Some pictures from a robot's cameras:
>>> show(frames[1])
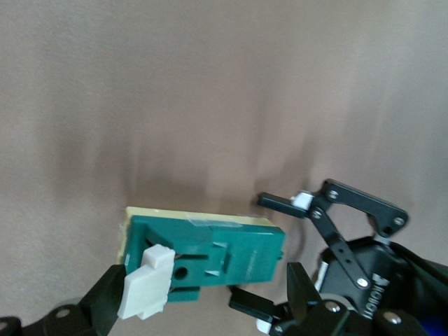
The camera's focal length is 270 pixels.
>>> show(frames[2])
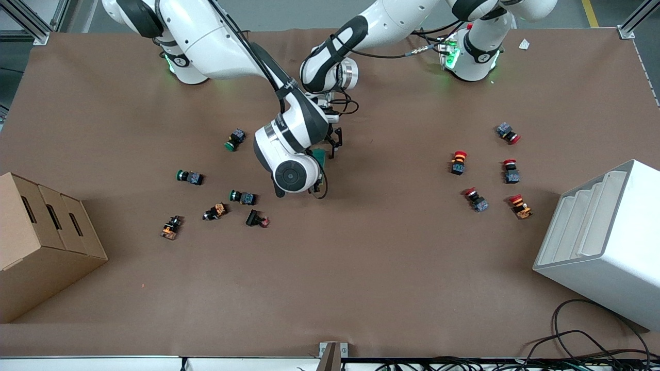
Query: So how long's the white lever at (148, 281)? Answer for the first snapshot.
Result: About 3.8 cm
